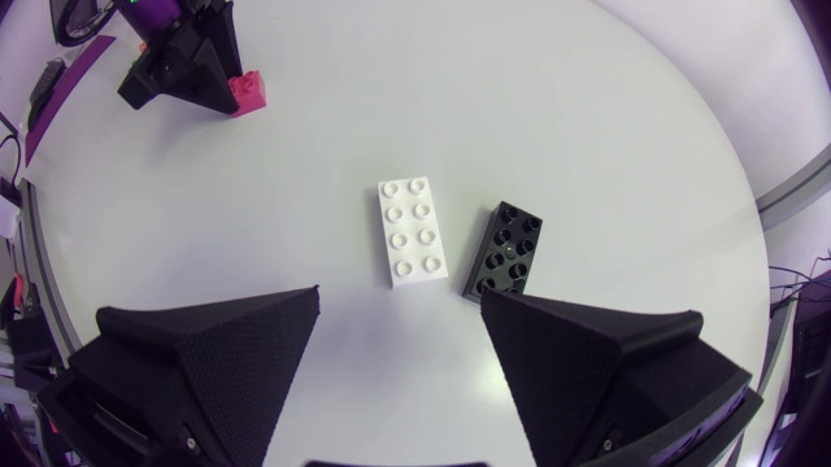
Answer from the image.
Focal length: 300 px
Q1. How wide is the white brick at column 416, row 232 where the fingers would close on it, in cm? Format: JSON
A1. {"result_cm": 3.0}

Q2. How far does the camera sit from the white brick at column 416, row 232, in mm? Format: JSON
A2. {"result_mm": 168}

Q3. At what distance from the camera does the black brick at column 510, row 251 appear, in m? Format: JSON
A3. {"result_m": 0.167}

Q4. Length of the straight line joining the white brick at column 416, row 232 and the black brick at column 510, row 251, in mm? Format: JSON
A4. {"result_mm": 58}

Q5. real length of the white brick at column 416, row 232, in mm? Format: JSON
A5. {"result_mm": 62}

